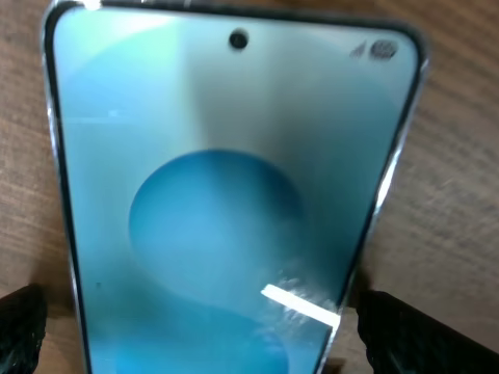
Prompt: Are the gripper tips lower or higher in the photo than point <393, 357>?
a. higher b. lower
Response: a

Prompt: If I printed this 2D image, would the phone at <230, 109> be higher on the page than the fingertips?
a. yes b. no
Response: a

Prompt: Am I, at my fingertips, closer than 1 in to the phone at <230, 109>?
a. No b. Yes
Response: a

